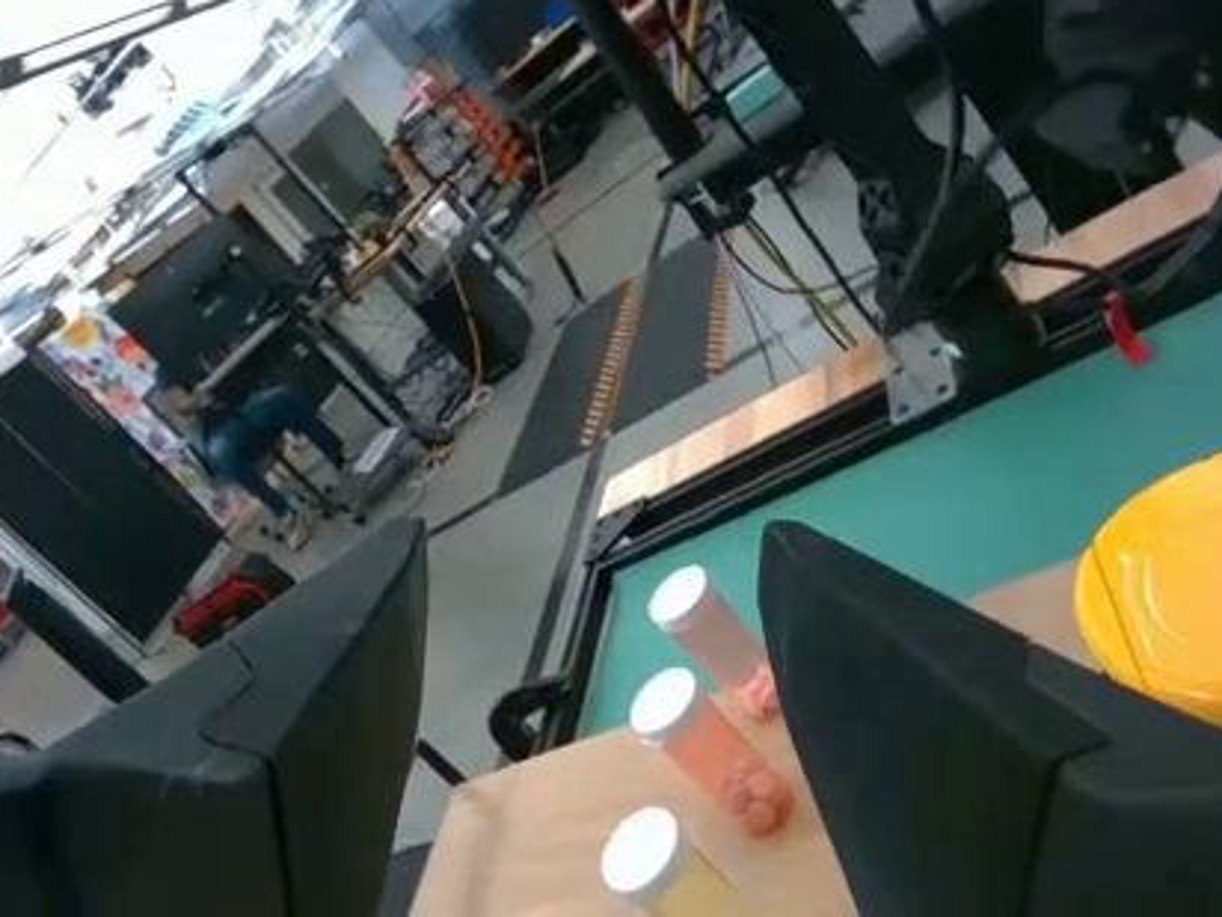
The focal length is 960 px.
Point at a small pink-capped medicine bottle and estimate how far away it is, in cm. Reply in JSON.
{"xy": [683, 725], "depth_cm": 31.3}
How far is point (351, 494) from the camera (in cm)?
460.6
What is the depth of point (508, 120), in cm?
526.7
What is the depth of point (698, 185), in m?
1.180
